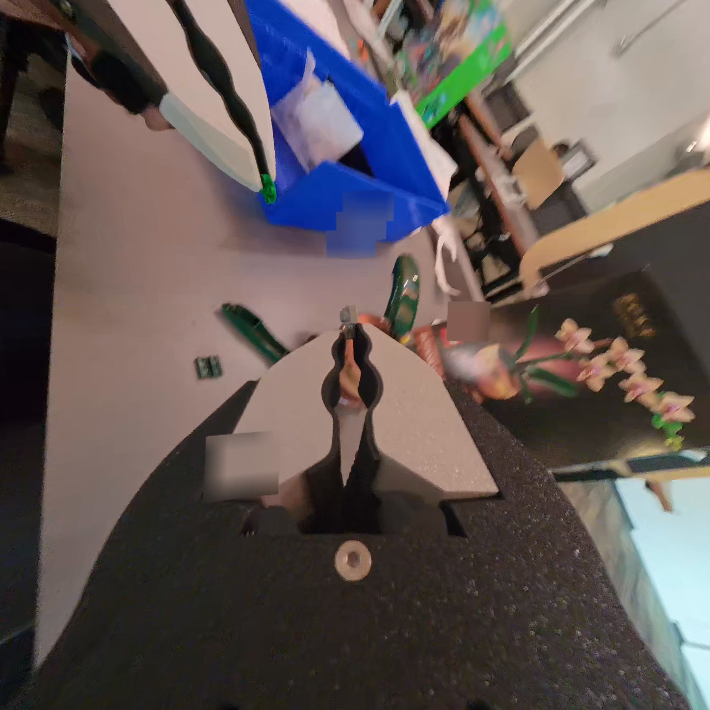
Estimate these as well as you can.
Depth comparison between the spot at pixel (122, 270) and the spot at pixel (611, 132): which is farther?
Answer:
The spot at pixel (611, 132).
What's the depth of the spot at pixel (374, 132) in this frame, in inches?
Answer:
About 19.9 in.
Looking at this photo, what's the depth of the spot at pixel (660, 223), in inches?
Answer:
About 14.5 in.
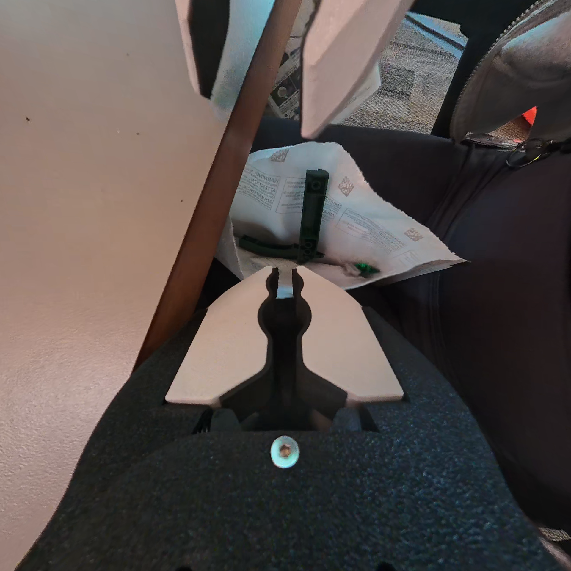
Depth comparison between the spot at pixel (294, 137) and the spot at pixel (115, 202): which is farther?
Answer:
The spot at pixel (294, 137).
What's the depth of the spot at pixel (531, 169) in this frame, in inches?
Answer:
About 7.3 in.
Looking at this photo, what's the depth of the spot at pixel (57, 257), in inches?
Answer:
About 3.3 in.
